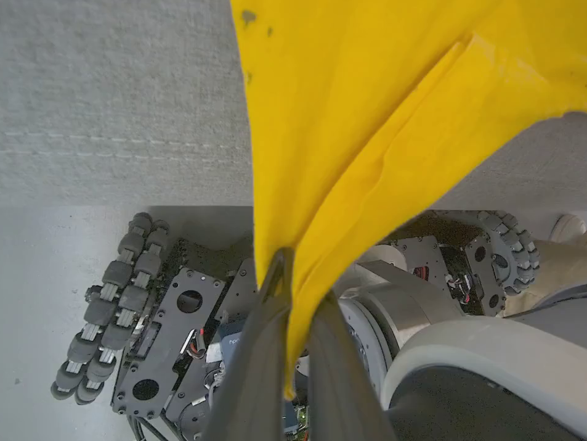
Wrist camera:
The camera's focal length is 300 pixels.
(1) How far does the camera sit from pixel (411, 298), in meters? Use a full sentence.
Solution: The z-distance from the camera to pixel (411, 298) is 0.343 meters.
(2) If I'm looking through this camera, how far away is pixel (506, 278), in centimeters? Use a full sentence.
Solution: Pixel (506, 278) appears at a camera distance of 53.5 centimeters.
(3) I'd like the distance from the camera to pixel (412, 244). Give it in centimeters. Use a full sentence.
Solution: The range from the camera to pixel (412, 244) is 50.2 centimeters.
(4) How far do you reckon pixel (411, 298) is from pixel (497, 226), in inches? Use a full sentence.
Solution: The vector from pixel (411, 298) to pixel (497, 226) has a length of 10.8 inches.
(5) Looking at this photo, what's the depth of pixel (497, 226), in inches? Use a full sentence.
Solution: The camera is separated from pixel (497, 226) by 19.7 inches.
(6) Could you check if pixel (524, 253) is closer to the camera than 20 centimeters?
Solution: no
